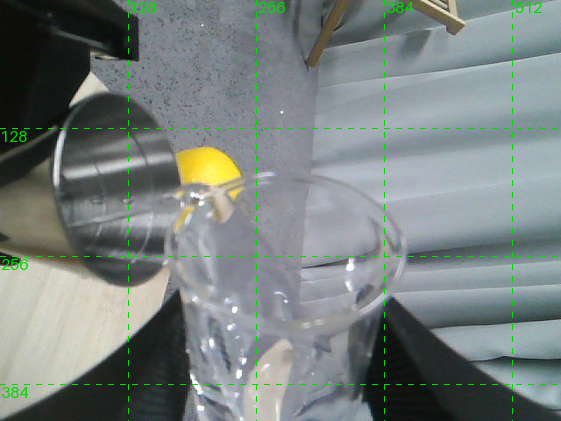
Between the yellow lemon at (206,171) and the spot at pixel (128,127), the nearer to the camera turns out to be the spot at pixel (128,127).
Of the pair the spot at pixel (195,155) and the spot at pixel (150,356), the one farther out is the spot at pixel (195,155).
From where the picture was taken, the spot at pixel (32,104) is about 12.0 cm away.
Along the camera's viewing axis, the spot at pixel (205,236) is 8.6 cm out.
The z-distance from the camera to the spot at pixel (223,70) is 49.4 cm.
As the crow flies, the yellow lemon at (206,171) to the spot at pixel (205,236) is 21.5 cm.
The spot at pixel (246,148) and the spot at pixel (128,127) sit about 41.6 cm from each other.
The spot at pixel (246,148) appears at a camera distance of 52.8 cm.
